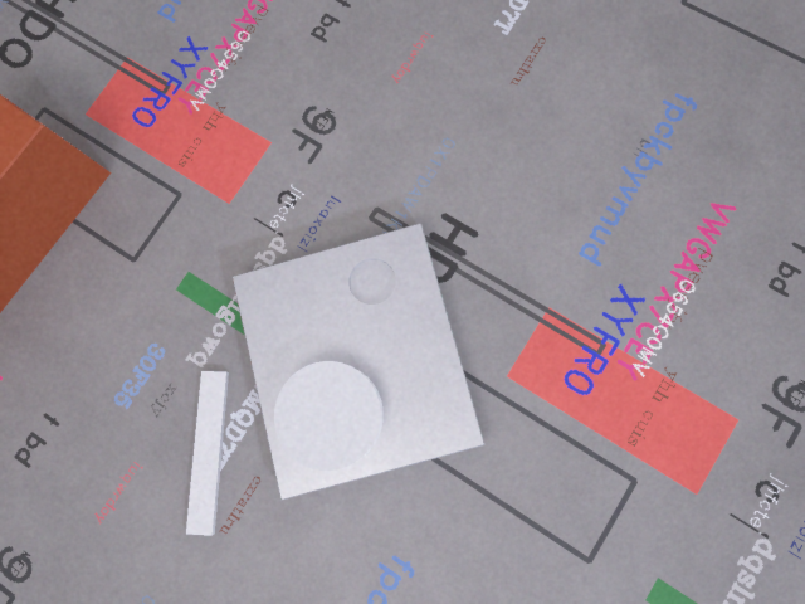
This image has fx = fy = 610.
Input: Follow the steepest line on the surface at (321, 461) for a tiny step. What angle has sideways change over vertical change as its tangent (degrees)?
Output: 90 degrees
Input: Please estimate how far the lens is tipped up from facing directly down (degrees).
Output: 11 degrees
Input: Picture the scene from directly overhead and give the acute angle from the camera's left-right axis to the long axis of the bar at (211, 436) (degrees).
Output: 88 degrees
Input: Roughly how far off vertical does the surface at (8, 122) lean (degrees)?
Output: 90 degrees
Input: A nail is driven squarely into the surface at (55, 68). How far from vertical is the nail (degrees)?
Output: 0 degrees
